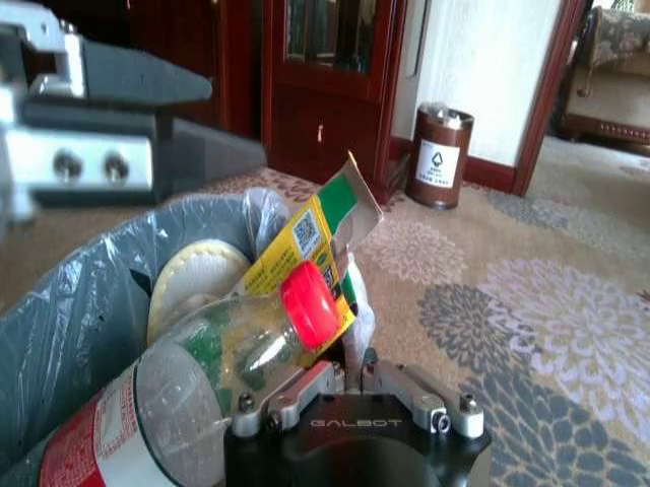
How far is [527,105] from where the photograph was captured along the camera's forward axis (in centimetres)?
145.9

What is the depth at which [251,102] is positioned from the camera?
144.8cm

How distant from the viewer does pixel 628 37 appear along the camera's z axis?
8.000 feet

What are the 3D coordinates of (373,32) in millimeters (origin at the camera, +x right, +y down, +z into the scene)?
(153, -565, 1145)

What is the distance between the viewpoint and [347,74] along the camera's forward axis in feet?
4.011

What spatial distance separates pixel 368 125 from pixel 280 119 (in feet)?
1.268

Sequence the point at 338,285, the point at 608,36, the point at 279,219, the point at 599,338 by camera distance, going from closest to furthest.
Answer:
the point at 338,285
the point at 279,219
the point at 599,338
the point at 608,36

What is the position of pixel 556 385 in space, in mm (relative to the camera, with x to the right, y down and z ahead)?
(473, 213, 684)

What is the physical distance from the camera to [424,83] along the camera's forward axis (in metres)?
1.601

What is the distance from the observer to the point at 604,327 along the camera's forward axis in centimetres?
85.2

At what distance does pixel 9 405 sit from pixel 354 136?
47.32 inches

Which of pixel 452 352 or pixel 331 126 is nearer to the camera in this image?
pixel 452 352

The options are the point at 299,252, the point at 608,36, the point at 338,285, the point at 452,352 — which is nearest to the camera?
the point at 338,285

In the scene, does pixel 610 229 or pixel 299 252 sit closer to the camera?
pixel 299 252

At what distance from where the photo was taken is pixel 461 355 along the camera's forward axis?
0.718 meters

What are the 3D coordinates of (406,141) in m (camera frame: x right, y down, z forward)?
(0.350, -0.365, 1.491)

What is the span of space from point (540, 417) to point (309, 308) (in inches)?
25.91

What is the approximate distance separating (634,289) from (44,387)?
4.553 ft

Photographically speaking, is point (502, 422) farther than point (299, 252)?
Yes

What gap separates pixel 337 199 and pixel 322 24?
47.13 inches

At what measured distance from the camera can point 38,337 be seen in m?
0.193

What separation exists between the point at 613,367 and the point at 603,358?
0.023 metres

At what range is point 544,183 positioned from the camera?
1760 millimetres
